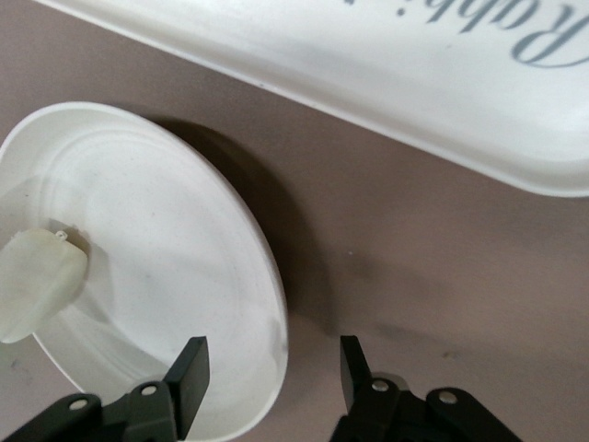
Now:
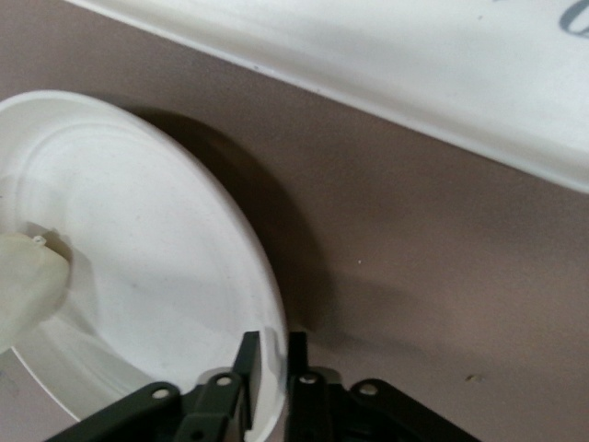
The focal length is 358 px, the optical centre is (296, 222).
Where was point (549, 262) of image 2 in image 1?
[511, 252]
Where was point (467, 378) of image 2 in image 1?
[444, 356]
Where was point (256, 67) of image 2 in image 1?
[261, 84]
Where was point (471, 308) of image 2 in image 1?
[447, 292]
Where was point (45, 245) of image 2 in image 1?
[66, 239]
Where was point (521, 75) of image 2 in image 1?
[483, 95]
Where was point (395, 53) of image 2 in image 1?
[379, 74]
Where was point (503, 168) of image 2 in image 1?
[471, 171]
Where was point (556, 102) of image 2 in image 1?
[511, 117]
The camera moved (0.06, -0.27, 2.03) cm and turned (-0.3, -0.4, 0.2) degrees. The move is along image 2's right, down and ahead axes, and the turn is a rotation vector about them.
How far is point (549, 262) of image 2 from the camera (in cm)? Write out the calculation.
Match in image 1: (511, 252)
Lens distortion: small
Without the rotation = (511, 252) rotated by (0.3, 0.4, -0.2) degrees = (514, 249)
Shift in x = 514 − 549 = -35 px
Pixels from centre = 514 − 296 = 218 px
Depth = (focal length × move right − pixels from centre × move ahead) ÷ shift = (358 × 0.06 − 218 × 2.03) ÷ (-35) = (21.48 − 442.54) ÷ (-35) = -421.06 ÷ (-35) = 12.0 cm
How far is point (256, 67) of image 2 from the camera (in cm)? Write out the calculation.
Match in image 1: (261, 84)
Lens distortion: small
Without the rotation = (261, 84) rotated by (0.3, 0.4, -0.2) degrees = (263, 82)
Shift in y = 82 − 67 = 15 px
Pixels from centre = 82 − 222 = -140 px
Depth = (focal length × move down − pixels from centre × move ahead) ÷ shift = (358 × (-0.27) − (-140) × 2.03) ÷ 15 = (-96.66 − (-284.2)) ÷ 15 = 187.54 ÷ 15 = 12.5 cm
